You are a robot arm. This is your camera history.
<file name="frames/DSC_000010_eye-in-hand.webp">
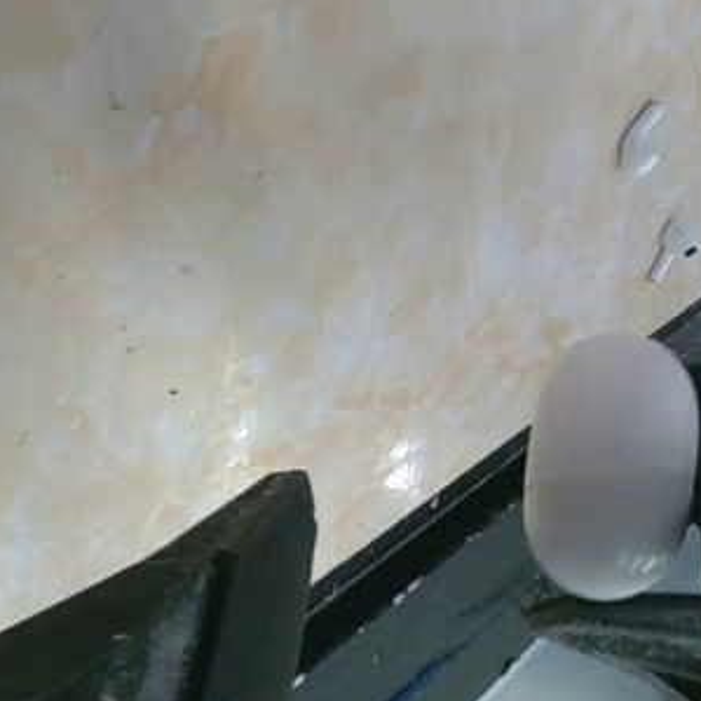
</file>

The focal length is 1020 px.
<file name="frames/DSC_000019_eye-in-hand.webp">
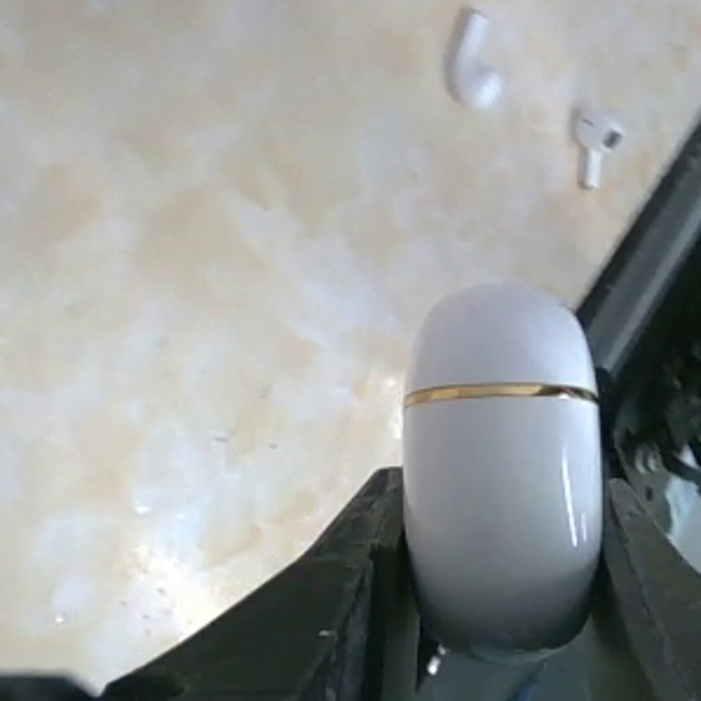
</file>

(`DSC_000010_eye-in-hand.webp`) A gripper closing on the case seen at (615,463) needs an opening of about 0.023 m.
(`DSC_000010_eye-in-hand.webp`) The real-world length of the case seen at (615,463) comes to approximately 0.038 m.
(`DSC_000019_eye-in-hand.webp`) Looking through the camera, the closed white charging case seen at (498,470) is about 0.106 m away.
